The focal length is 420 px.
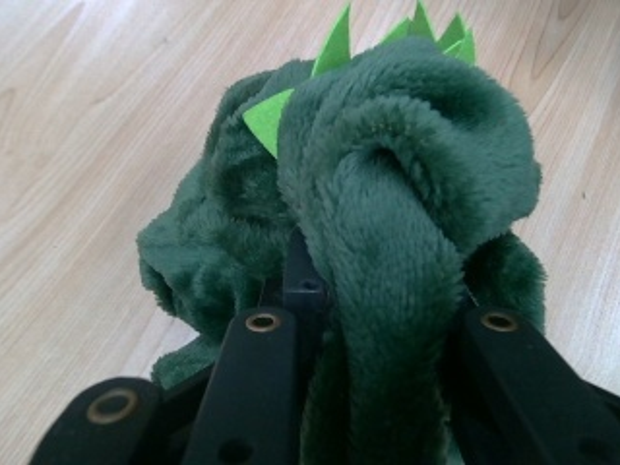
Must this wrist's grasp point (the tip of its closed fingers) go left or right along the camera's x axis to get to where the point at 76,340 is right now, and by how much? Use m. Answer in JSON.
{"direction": "left", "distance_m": 0.131}

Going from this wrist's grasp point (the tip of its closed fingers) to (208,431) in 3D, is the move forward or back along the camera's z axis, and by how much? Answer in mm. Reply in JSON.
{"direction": "back", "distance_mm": 62}

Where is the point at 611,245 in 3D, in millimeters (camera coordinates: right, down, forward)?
(164, 7, 225)

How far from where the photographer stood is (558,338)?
213 millimetres

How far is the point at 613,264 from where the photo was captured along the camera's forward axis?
0.222m

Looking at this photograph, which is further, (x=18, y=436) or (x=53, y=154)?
(x=53, y=154)

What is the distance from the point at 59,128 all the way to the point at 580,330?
0.309m

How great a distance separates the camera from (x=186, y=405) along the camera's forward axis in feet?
0.226

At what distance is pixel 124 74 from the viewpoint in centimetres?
25.5

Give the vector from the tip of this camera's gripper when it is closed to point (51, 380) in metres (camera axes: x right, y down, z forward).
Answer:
(-0.141, 0.067, 0.099)

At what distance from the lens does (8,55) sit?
25.9 cm

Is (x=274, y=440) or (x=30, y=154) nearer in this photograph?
(x=274, y=440)

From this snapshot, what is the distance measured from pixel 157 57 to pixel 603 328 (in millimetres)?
294

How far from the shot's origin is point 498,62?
0.831ft

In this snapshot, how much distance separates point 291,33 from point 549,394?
256 millimetres

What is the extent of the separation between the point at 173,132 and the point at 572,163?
0.754ft

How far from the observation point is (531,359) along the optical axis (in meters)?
0.062

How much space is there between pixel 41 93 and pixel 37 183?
0.188 feet

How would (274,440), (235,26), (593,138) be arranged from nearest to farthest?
(274,440) < (593,138) < (235,26)

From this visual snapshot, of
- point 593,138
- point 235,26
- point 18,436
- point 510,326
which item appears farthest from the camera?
point 235,26

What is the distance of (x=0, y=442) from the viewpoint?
8.09 inches

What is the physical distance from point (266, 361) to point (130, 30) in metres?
0.269

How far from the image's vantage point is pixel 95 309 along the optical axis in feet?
0.725

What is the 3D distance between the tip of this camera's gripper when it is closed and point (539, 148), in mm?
183

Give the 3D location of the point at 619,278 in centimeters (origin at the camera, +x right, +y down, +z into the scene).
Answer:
(16.5, 2.4, 22.1)

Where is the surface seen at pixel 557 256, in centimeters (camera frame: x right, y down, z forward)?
(13.3, 1.3, 22.3)
